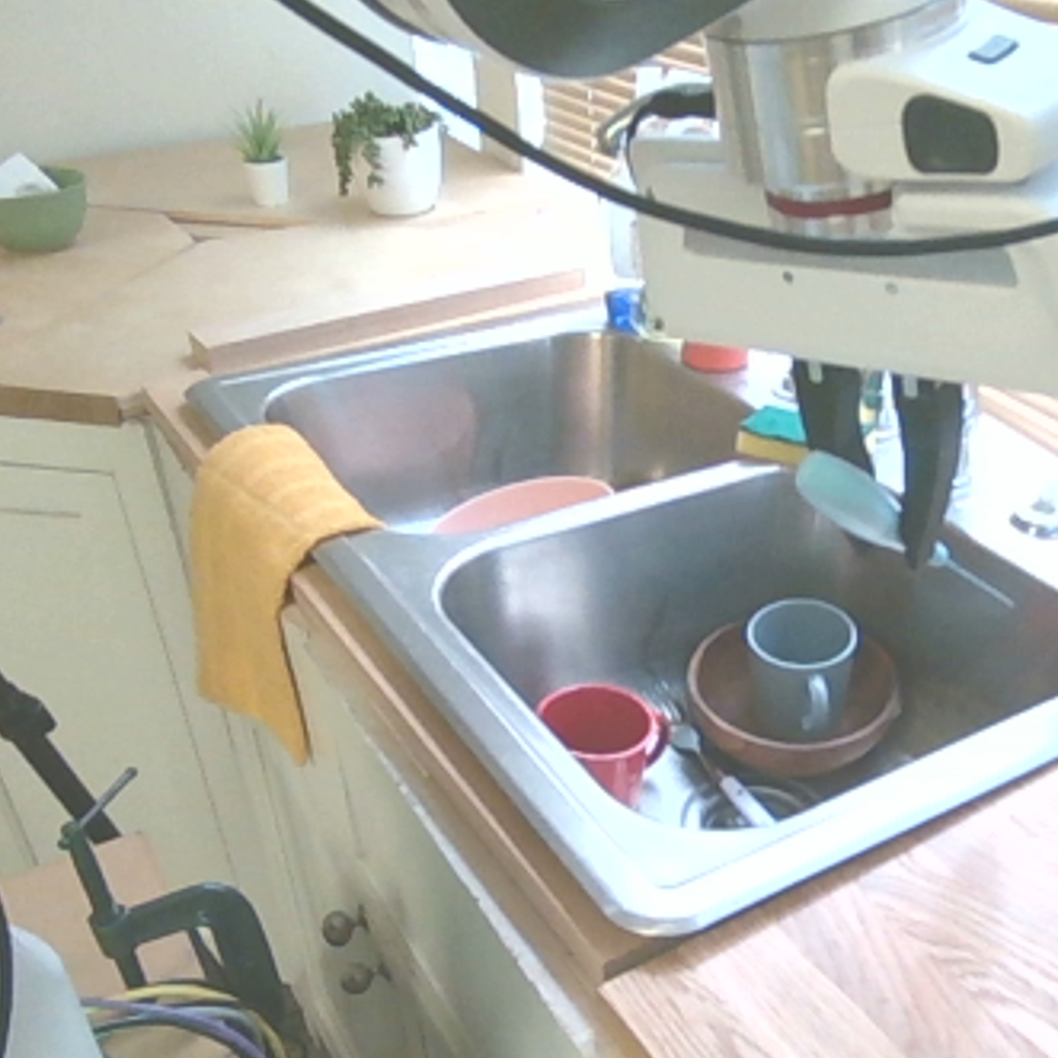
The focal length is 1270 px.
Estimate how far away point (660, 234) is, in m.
0.518
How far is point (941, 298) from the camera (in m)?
0.450
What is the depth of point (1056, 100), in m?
0.389
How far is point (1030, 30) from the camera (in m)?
0.409
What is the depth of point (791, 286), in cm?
49.1
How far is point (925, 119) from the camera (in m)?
0.395
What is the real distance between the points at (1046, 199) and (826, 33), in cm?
8.6
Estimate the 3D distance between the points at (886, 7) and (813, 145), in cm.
4.5
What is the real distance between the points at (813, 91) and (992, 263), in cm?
8.2
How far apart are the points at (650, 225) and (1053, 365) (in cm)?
18.0
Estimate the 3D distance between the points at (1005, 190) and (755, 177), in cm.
10.7
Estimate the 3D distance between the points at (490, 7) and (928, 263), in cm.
17.4
